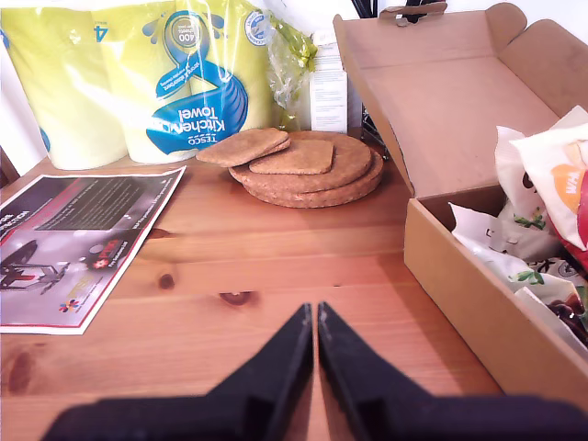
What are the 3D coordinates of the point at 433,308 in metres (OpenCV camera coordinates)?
(0.103, 0.064, 0.324)

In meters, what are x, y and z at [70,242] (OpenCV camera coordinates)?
(-0.241, 0.017, 0.437)

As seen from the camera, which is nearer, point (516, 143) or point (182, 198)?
point (516, 143)

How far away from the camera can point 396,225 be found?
1.417 feet

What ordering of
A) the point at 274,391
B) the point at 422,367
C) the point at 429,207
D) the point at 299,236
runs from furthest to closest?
the point at 299,236 → the point at 429,207 → the point at 422,367 → the point at 274,391

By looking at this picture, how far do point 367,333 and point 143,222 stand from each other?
0.285 metres

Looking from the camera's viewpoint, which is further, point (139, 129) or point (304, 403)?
point (139, 129)

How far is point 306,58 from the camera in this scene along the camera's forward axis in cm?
55.0

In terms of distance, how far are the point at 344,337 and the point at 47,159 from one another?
690 millimetres

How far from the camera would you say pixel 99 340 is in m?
0.316

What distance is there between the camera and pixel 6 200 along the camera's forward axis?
0.532 m

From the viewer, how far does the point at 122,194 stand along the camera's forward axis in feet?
1.737

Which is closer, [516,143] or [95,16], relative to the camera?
[516,143]

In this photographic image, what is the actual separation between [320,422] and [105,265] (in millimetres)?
261

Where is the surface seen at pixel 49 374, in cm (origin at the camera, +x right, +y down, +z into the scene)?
(-17.5, 10.4, 29.1)

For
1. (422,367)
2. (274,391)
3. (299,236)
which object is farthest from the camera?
(299,236)

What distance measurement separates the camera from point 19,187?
0.565m

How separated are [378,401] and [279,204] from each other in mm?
423

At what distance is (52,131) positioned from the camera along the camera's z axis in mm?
574

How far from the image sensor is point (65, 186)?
1.836 feet

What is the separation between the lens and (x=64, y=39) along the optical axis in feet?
1.645

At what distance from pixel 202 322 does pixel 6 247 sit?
25.9 cm

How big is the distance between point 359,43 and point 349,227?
0.213 m
